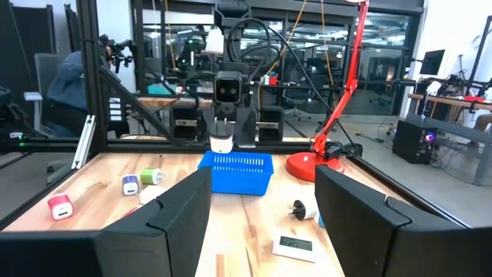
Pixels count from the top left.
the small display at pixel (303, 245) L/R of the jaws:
Right.
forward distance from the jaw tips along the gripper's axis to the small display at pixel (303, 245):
19 cm.
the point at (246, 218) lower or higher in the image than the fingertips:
Lower.
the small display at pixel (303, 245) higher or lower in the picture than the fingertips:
Lower.
